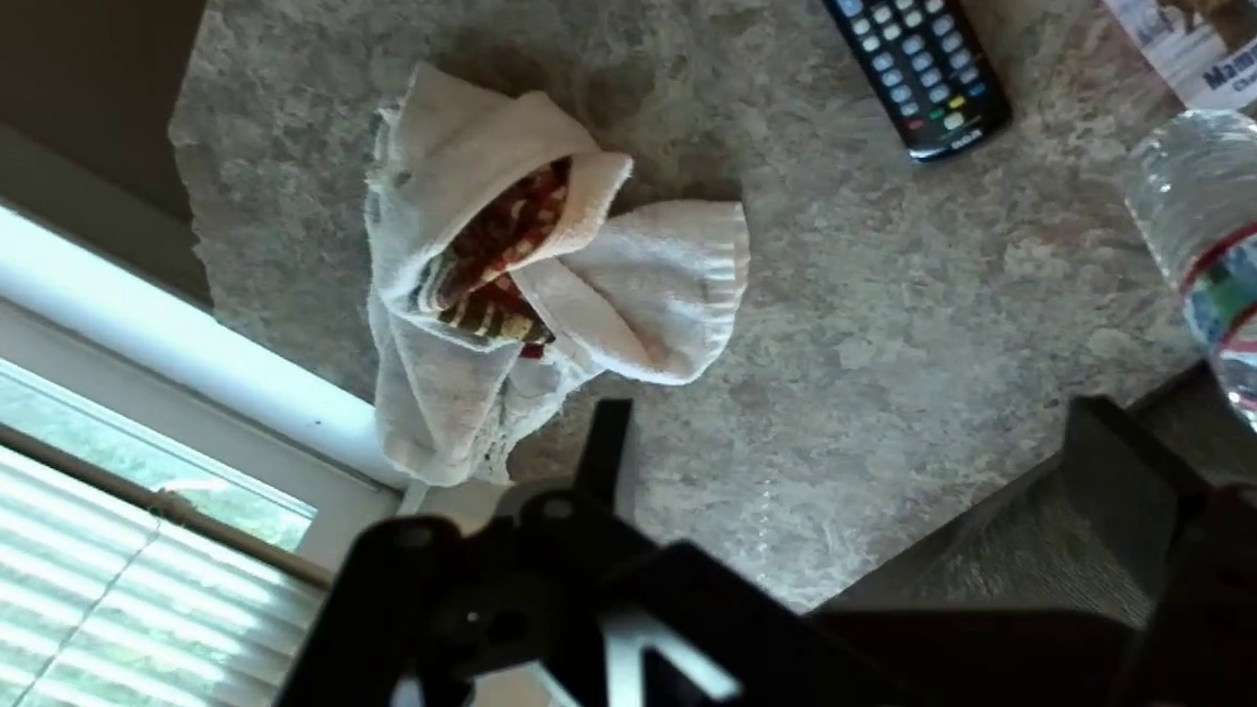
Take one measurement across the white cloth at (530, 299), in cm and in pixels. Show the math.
True span ≈ 18.3 cm
Opposite edges: (372, 260), (723, 347)
Apparent span = √((723 - 372)² + (347 - 260)²) = 362 px
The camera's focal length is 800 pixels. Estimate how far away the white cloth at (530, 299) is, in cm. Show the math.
Distance = focal length · true span / apparent span = 800 · 18.3 / 362 = 40.4 cm
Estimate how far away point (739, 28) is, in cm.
36.9
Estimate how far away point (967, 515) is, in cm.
54.0
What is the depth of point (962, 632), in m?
0.092
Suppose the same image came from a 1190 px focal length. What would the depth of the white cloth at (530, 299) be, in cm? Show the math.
Distance = focal length · true span / apparent span = 1190 · 18.3 / 362 = 60.2 cm
